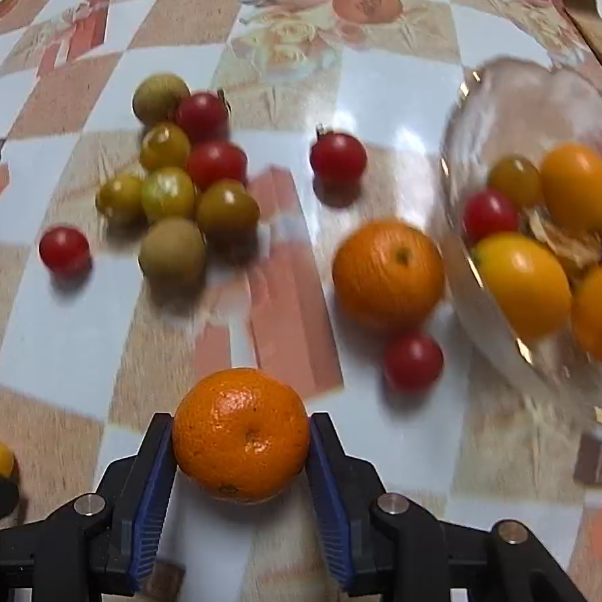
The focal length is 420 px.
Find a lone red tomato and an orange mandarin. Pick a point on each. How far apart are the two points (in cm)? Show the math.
Lone red tomato: pixel (337, 156), depth ≈ 14.1 cm
Orange mandarin: pixel (242, 433), depth ≈ 10.4 cm
Offset across the image ≈ 9.6 cm
Depth offset = 14.1 − 10.4 = 3.7 cm
Straight-line distance = √(offset across the image² + depth offset²) = √(9.6² + 3.7²) = 10.3 cm
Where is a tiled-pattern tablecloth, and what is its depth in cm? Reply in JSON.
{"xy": [87, 348], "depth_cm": 16.1}
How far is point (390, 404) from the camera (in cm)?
13.4
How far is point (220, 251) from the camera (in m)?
0.160
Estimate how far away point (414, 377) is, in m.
0.121
